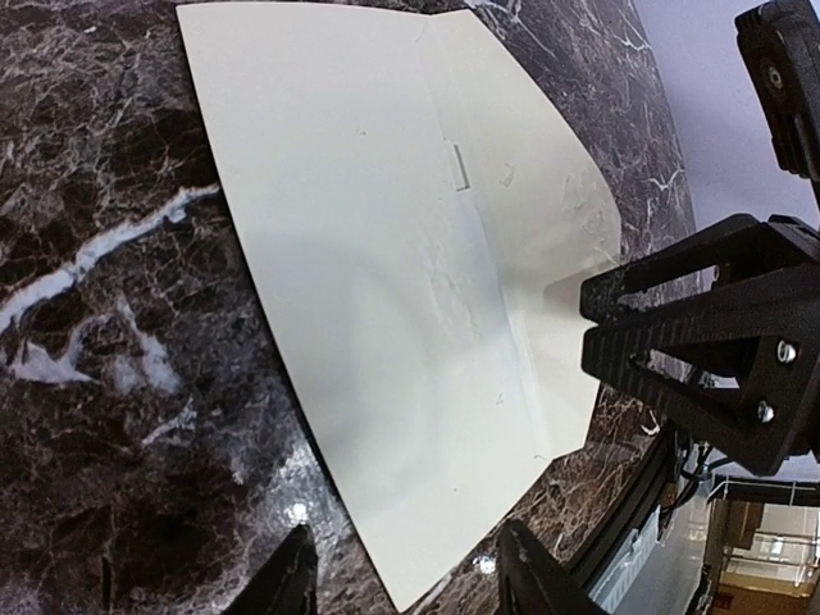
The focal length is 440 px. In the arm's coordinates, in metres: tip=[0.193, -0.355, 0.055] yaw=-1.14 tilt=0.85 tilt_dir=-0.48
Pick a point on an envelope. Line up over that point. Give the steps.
Envelope: pixel (426, 217)
Going straight down, the gripper lands at: (315, 495)
Error right in the image ≈ 0.044 m
Error up in the image ≈ 0.090 m
Image right, in the arm's axes = (cos(yaw), sin(yaw)) = (cos(-1.14), sin(-1.14)) = (0.418, -0.909)
Image up, in the arm's axes = (-sin(yaw), cos(yaw)) = (0.909, 0.418)
Move = error right × image right + error up × image up = 0.044 × (0.418, -0.909) + 0.090 × (0.909, 0.418) = (0.100, -0.002) m
Target = tip + move = (0.193, -0.355) + (0.100, -0.002) = (0.293, -0.357) m
Distance to move = √(0.100² + (-0.002)²) = 0.100 m
Lined up to begin with (within 0.02 m)? 0.100 ≥ 0.02, so no
